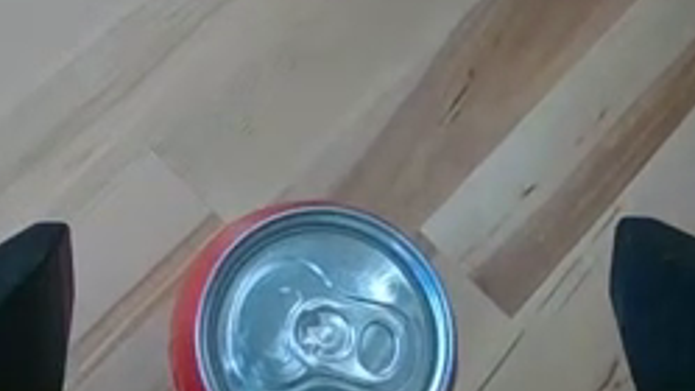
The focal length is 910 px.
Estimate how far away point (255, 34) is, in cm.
34.2
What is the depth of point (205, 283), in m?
0.190
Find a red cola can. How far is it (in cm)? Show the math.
Pixel: (316, 316)
Edges: (171, 349), (453, 349)
Apparent span = 453 - 171 = 282 px
Actual span: about 5.9 cm
Depth = focal length * actual span / apparent span = 910 * 5.9 / 282 = 19.0 cm
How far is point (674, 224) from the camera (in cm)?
33.1
